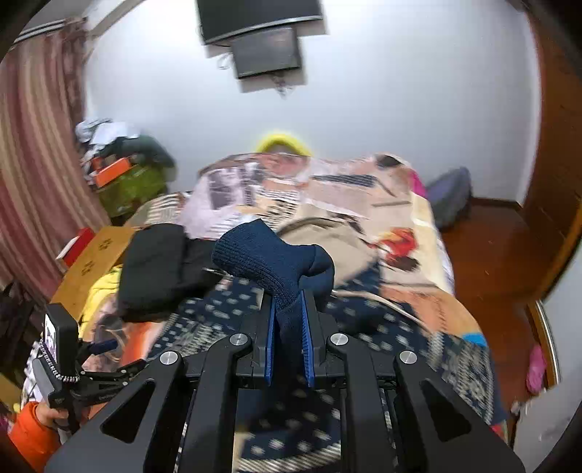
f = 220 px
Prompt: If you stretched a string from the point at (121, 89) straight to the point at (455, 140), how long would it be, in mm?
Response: A string stretched from the point at (121, 89) to the point at (455, 140) would measure 2559 mm.

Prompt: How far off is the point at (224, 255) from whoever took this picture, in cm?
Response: In camera coordinates, the point at (224, 255) has a depth of 11.1 cm.

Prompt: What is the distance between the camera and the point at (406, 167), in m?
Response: The depth of the point at (406, 167) is 0.650 m.

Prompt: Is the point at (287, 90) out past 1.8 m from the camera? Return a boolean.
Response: False

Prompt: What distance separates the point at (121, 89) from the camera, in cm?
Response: From the viewpoint of this photo, the point at (121, 89) is 115.4 cm away.

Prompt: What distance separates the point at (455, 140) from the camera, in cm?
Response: Relative to the camera, the point at (455, 140) sits at a depth of 108.4 cm.

